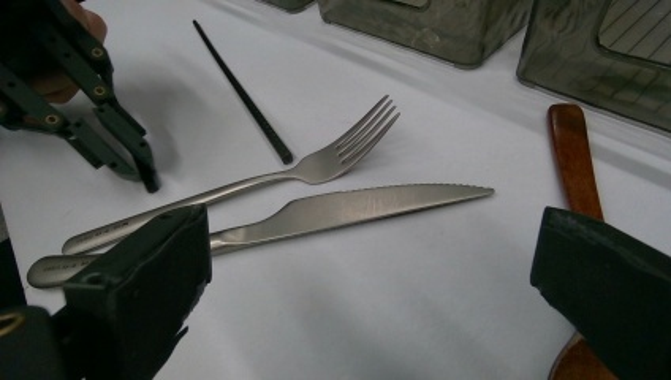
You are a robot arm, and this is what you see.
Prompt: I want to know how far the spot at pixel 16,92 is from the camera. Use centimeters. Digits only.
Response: 17.0

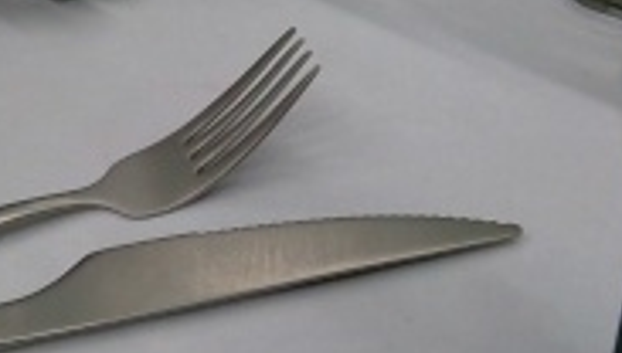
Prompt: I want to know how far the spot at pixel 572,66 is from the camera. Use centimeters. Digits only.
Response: 20.5

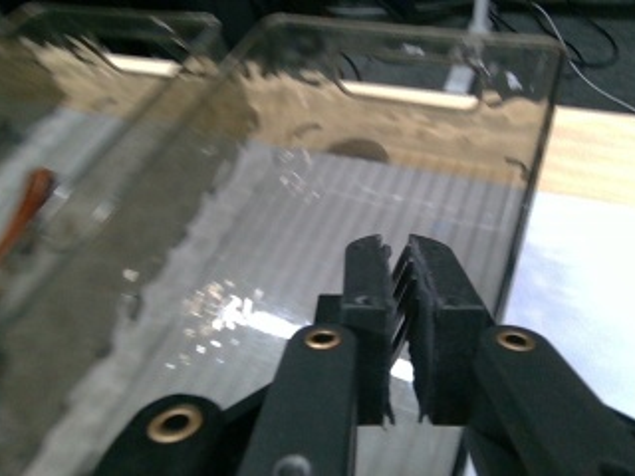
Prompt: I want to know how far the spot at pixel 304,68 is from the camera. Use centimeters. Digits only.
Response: 25.4

